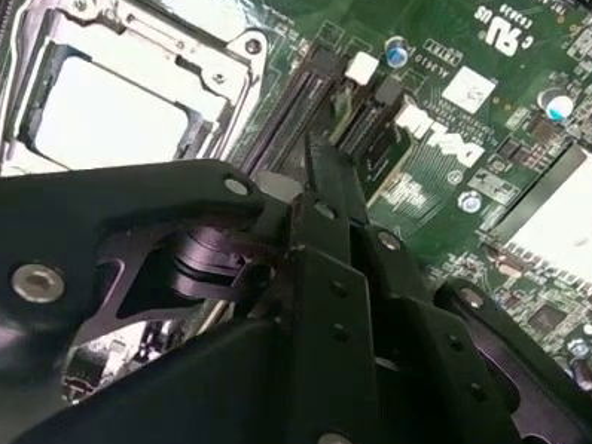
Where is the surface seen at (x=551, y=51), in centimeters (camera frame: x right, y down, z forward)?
(7.8, -5.3, 18.1)

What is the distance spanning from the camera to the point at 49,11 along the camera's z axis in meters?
0.172

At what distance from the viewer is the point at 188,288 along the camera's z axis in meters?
0.111

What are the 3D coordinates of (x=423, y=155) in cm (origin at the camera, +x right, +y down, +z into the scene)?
(4.3, -2.3, 20.2)

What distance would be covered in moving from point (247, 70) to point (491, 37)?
0.075m

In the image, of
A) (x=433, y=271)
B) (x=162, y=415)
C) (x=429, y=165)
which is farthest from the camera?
(x=433, y=271)

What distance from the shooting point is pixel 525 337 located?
0.121 metres

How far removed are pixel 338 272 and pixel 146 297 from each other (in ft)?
0.114

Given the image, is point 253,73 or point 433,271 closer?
point 253,73

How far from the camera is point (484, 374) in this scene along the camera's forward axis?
0.095 metres

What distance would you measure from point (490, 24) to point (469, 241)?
80 mm

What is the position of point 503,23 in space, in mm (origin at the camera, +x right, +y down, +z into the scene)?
(62, -60, 176)

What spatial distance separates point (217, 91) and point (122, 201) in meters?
0.098

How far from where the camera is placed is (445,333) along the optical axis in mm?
101

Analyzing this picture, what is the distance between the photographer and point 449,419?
0.082 meters

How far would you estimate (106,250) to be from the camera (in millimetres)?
90

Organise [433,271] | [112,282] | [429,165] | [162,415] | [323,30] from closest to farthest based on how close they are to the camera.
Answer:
[162,415] < [112,282] < [323,30] < [429,165] < [433,271]

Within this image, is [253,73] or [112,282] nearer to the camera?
[112,282]

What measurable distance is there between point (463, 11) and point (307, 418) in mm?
145

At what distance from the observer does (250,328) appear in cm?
8.8

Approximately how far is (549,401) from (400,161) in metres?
0.080

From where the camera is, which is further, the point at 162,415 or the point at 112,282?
the point at 112,282

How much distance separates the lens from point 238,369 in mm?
80
